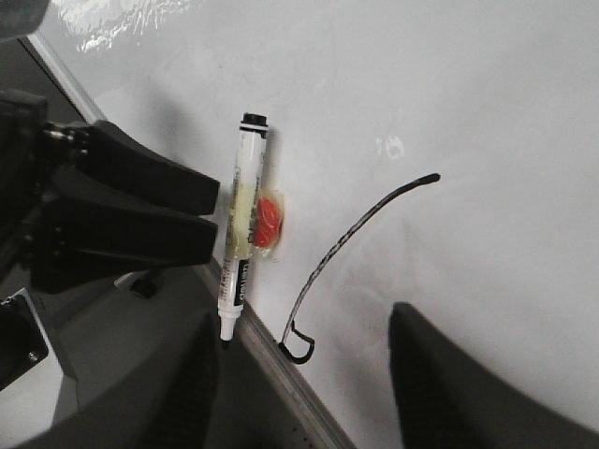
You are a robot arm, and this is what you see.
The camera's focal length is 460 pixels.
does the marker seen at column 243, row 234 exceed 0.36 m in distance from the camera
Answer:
No
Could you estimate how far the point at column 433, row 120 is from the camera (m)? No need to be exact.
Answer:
0.21
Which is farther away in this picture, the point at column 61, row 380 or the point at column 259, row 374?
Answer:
point at column 61, row 380
